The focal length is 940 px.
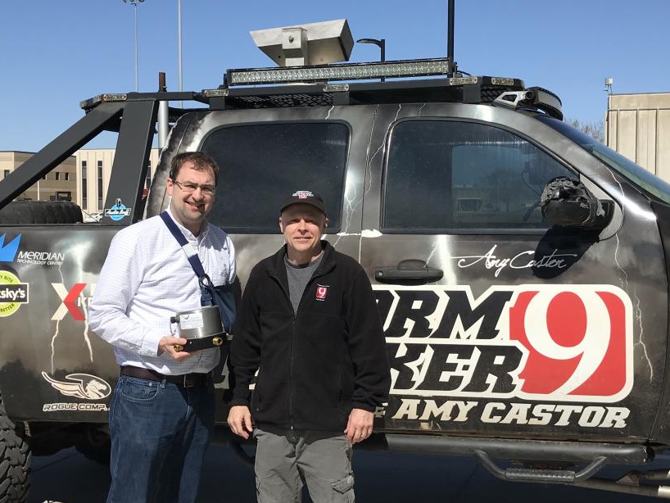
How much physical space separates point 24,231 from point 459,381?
211 centimetres

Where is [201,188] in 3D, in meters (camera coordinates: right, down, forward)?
(-0.51, -0.24, 3.60)

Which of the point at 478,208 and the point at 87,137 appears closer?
the point at 478,208

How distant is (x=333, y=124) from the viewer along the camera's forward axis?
13.9ft

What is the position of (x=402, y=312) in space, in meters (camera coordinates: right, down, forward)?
(0.28, 0.25, 3.84)

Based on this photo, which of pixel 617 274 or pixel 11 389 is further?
pixel 11 389

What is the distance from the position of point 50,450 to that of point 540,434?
2.83 metres

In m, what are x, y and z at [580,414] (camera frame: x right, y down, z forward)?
(0.98, 0.65, 3.71)

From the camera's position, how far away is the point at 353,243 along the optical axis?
13.1 ft

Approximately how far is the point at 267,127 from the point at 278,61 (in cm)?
58

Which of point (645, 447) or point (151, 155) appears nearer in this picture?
point (645, 447)

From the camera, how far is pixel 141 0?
50.4m

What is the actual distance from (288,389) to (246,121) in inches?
55.3

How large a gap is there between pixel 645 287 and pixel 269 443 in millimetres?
1583

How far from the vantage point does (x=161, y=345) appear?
3.46 meters

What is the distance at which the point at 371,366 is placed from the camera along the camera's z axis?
11.6 feet

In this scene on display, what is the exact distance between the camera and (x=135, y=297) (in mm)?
3595

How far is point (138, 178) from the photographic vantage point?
14.9 feet

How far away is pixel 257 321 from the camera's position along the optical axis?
3689 mm

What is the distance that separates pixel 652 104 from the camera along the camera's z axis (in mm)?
20933

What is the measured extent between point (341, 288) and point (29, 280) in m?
1.59
